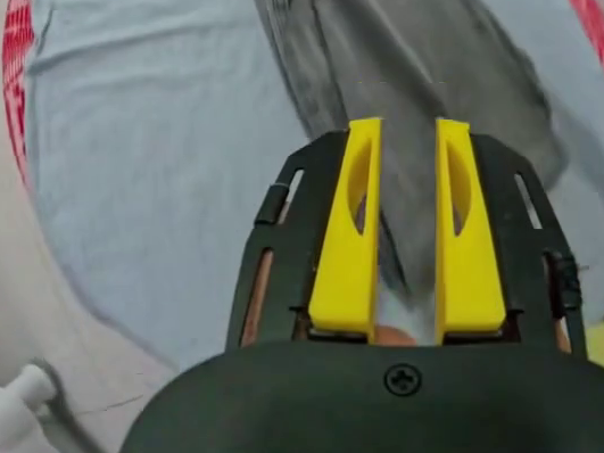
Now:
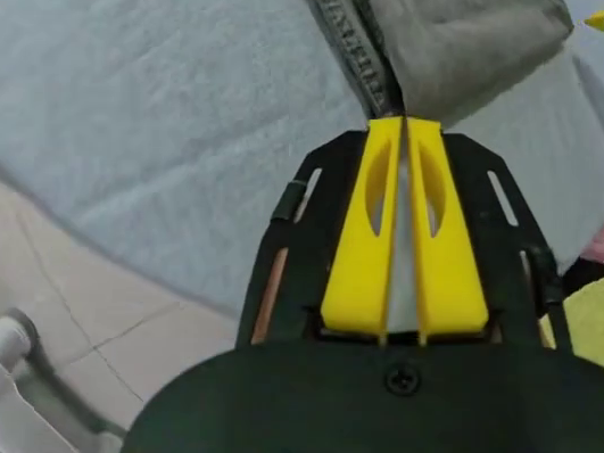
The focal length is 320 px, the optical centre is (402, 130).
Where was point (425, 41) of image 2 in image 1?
[425, 230]
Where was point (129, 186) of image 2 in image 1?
[213, 338]
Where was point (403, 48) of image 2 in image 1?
[406, 245]
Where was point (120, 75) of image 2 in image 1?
[201, 264]
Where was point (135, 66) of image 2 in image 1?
[213, 258]
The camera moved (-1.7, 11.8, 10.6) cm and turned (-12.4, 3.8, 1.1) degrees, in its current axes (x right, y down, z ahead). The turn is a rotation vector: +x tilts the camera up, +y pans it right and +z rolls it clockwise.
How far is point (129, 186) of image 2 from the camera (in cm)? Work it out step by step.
In image 1: (213, 338)
Lens distortion: too large to triangulate
Depth by eye ~ 17.0 cm
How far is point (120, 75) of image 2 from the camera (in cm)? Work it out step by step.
In image 1: (201, 264)
Lens distortion: too large to triangulate
Depth by eye ~ 17.3 cm
